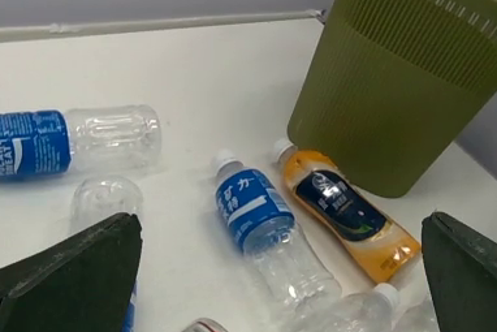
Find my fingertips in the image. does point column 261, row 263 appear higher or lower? lower
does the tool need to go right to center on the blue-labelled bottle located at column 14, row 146 no
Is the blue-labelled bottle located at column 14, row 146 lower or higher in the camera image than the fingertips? higher
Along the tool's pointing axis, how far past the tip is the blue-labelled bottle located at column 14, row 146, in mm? 219
